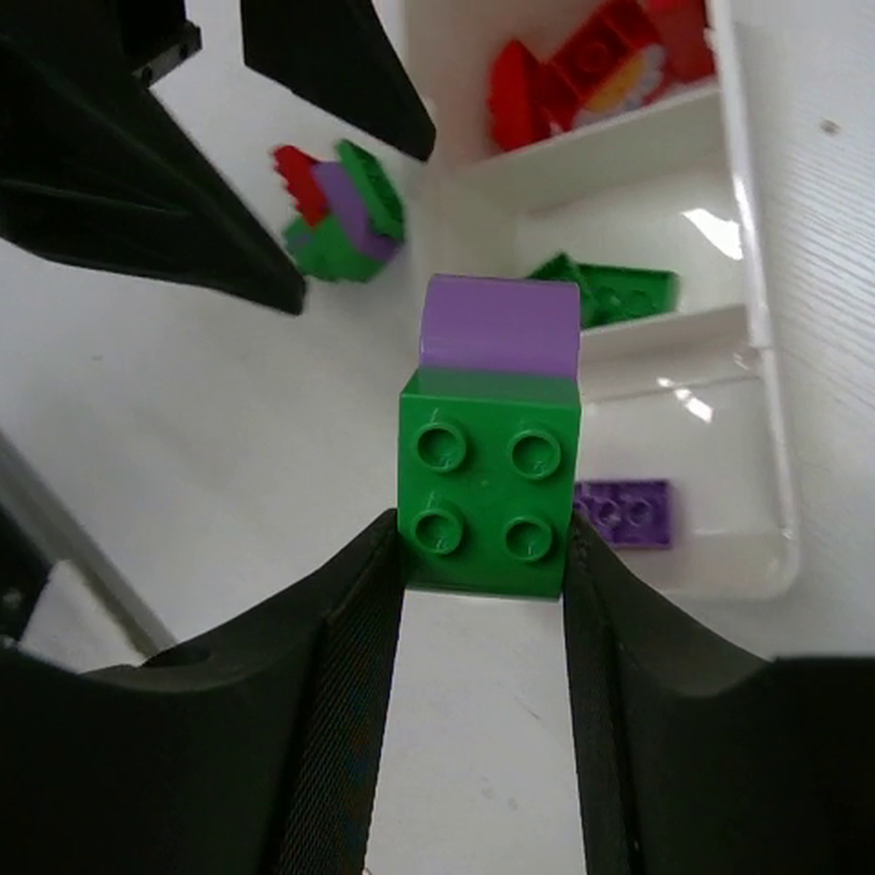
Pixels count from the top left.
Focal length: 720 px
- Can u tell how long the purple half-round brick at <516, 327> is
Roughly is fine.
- 31 millimetres
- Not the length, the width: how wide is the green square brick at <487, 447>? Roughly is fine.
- 31 millimetres
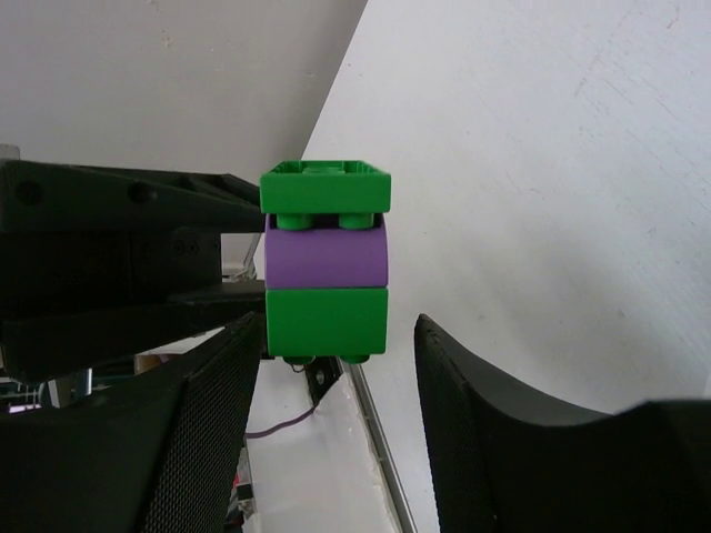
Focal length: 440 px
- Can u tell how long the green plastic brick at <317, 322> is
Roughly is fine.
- 31 millimetres
